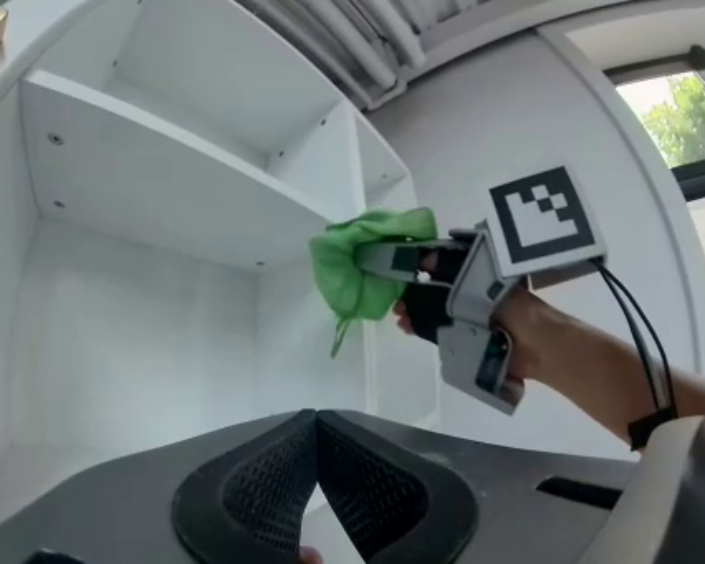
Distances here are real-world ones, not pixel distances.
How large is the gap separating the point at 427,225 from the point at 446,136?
106.6cm

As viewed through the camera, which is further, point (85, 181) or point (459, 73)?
point (459, 73)

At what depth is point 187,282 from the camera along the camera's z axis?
35.1cm

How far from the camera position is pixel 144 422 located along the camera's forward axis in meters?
0.251

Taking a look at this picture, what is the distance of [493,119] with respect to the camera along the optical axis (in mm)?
888

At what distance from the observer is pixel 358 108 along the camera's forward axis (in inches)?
49.28

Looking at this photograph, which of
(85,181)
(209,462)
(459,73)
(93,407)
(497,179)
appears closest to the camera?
(209,462)

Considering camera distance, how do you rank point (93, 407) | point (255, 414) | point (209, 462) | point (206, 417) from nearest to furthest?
point (209, 462) → point (93, 407) → point (206, 417) → point (255, 414)

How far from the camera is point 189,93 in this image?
13.72 inches

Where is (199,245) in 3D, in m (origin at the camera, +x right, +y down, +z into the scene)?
(-0.229, -0.057, 0.331)

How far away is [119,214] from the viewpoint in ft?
0.721

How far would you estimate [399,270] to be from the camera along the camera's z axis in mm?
201

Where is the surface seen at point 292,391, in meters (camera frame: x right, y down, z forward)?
(-0.092, 0.174, 0.368)

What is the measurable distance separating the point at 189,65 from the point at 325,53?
767mm

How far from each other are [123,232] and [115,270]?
0.057 meters

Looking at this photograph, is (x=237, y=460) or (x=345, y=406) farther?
(x=345, y=406)

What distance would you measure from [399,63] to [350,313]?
138.5 cm

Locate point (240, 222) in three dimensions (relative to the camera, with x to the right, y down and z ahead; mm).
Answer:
(-137, -75, 285)

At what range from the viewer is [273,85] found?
0.384 meters

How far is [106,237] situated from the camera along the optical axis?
25.0 cm

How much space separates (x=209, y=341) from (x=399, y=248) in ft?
1.125

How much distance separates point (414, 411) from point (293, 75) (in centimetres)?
72.1

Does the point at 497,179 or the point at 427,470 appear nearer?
the point at 427,470
